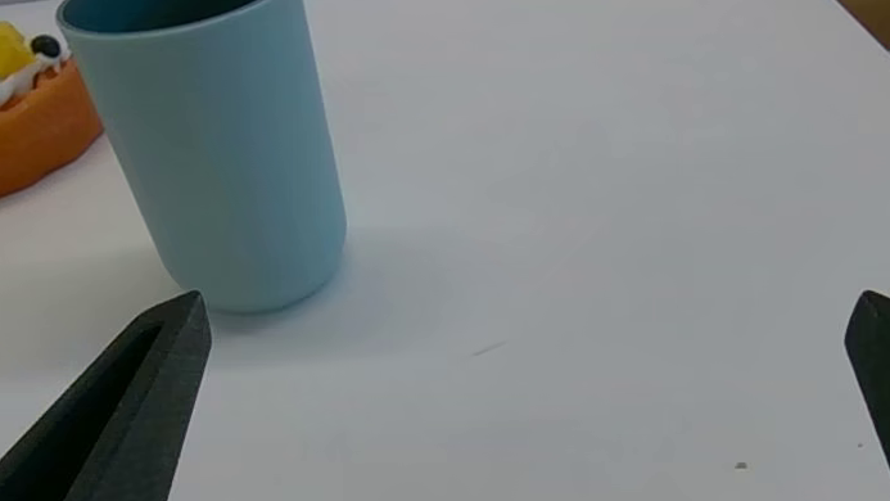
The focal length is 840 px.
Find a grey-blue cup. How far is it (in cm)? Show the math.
Pixel: (208, 125)
Opposite edges: (115, 155), (326, 112)
Size in pixels = sqrt((326 - 115)**2 + (155 - 112)**2) = 215 px
Real size ~ 7.9 cm
Distance from the camera = focal length * real size / size in pixels = 840 * 7.9 / 215 = 30.9 cm
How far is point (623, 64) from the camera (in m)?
0.498
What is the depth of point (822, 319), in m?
0.323
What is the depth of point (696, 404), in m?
0.297
